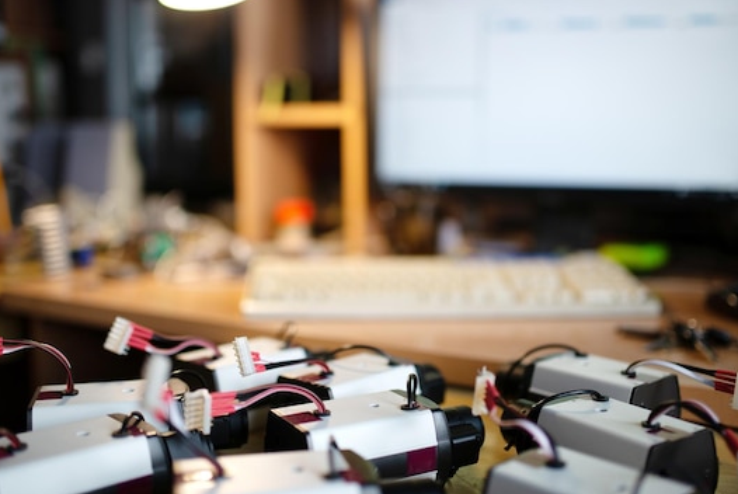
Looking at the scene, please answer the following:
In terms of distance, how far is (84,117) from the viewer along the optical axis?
1999 millimetres

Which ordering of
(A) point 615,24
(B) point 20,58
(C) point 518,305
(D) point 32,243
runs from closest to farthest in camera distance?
(C) point 518,305 → (A) point 615,24 → (D) point 32,243 → (B) point 20,58

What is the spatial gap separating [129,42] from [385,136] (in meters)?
0.97

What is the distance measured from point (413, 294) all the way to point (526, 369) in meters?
0.35

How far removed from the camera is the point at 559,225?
4.40ft

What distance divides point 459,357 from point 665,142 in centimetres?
57

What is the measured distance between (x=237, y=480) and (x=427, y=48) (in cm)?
98

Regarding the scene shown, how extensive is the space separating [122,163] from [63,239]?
0.38 meters

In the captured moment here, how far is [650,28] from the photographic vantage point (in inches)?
46.9

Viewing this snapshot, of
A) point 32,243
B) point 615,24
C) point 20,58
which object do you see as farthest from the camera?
point 20,58

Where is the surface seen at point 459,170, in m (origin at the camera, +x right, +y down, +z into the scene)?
(0.15, -0.13, 1.32)

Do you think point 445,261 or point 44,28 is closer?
point 445,261

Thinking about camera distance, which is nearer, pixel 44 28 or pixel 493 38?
pixel 493 38

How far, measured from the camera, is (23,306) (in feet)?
3.92

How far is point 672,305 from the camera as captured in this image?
1.07 meters

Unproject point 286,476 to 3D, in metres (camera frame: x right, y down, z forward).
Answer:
(-0.05, 0.13, 0.45)

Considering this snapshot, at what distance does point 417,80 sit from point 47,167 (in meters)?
0.85

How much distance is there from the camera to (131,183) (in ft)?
5.62

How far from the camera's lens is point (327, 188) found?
1.71 m

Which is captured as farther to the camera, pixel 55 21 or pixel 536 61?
pixel 55 21

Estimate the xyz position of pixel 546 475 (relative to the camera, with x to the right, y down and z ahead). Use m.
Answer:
(0.10, 0.13, 0.47)

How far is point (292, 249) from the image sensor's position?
1.40m

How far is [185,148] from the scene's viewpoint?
75.6 inches
